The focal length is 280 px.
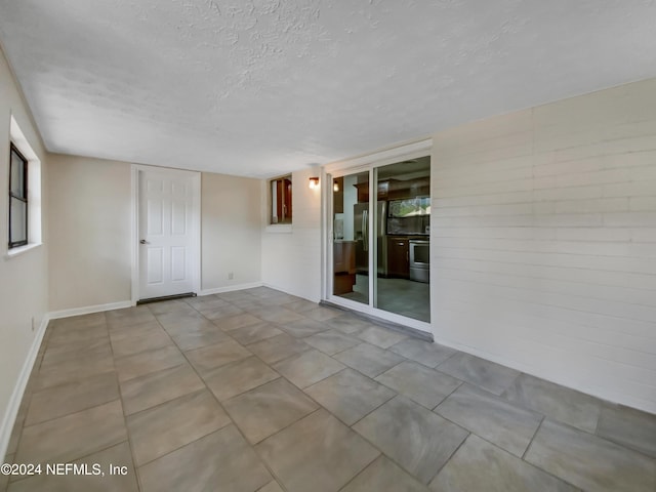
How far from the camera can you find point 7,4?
128 centimetres

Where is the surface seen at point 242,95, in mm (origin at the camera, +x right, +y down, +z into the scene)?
(-662, -1162, 2154)

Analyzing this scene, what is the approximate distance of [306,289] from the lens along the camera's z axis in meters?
4.79

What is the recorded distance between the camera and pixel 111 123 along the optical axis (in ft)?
8.95

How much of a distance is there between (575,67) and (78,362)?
449 centimetres

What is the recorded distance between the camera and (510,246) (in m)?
2.47

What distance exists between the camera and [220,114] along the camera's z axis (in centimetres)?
249

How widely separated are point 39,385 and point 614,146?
463cm

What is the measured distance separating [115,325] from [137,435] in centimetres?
240

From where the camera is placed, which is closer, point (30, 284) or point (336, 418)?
point (336, 418)

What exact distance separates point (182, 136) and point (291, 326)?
8.36 ft

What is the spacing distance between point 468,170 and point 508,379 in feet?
6.23

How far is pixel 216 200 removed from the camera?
521cm

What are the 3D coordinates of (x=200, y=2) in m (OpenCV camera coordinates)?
(-0.58, -1.11, 1.27)

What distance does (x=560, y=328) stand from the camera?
2223mm

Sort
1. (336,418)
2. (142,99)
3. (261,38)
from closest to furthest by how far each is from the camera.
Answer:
(261,38) < (336,418) < (142,99)

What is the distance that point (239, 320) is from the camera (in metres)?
3.73

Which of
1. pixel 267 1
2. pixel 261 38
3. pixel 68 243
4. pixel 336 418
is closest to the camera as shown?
pixel 267 1

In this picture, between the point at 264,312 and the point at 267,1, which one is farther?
the point at 264,312

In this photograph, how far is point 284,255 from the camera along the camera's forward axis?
5289mm

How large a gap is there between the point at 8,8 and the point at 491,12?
2.27 metres

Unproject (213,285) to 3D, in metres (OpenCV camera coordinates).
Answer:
(-2.14, 0.74, 5.23)

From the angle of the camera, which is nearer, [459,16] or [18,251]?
[459,16]
